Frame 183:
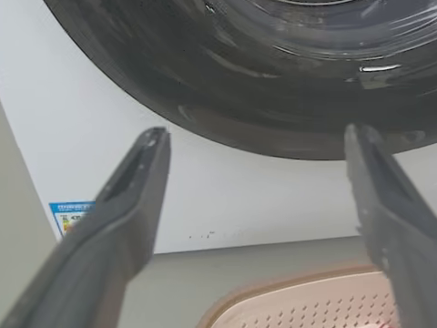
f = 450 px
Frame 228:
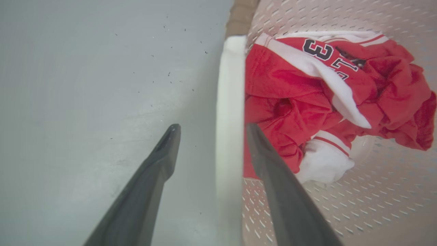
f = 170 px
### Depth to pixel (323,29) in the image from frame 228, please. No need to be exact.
It's roughly 200 mm from the lens.

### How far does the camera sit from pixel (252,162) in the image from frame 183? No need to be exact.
Close to 494 mm.

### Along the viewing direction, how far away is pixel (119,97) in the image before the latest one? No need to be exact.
The depth is 419 mm.

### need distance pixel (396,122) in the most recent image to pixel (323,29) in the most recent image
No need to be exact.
Estimated: 132 mm.

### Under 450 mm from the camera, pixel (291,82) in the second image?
yes

